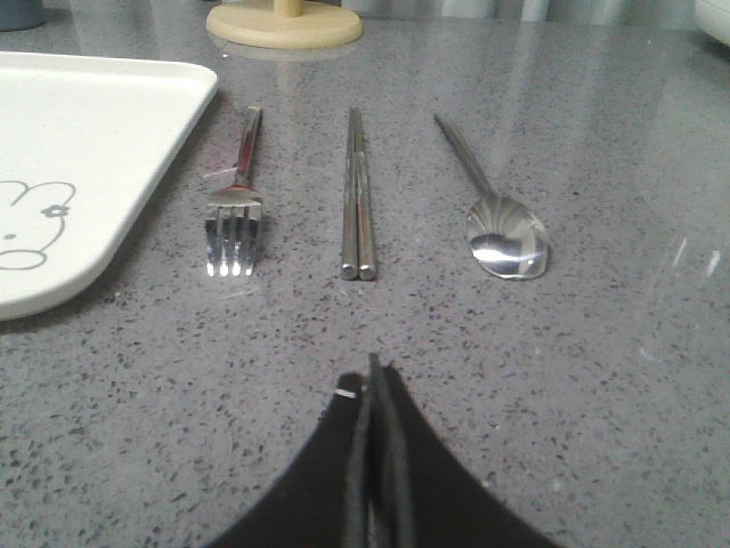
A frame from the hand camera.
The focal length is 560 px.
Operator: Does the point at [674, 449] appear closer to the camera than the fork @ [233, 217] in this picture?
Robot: Yes.
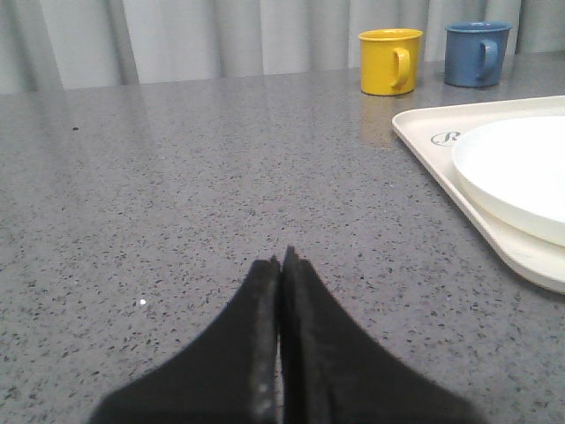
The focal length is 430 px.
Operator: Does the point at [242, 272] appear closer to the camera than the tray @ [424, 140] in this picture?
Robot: Yes.
